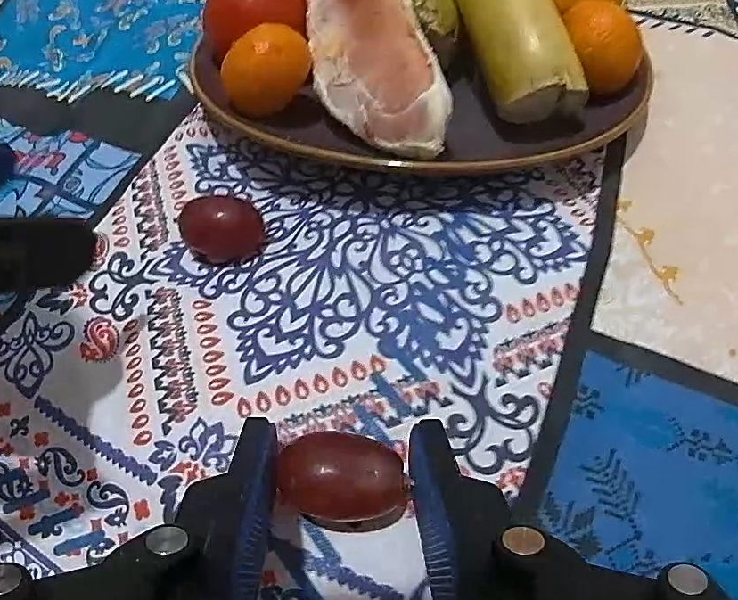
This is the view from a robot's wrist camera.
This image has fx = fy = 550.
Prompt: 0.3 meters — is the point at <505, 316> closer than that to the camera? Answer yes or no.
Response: yes

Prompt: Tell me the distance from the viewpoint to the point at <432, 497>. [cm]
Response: 9.7 centimeters

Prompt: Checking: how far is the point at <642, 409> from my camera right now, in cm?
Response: 13.7 centimeters

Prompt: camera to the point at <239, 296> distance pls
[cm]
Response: 16.2 centimeters

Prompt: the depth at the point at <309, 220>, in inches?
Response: 6.9 inches

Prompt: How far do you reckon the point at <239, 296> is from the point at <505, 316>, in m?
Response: 0.078 meters

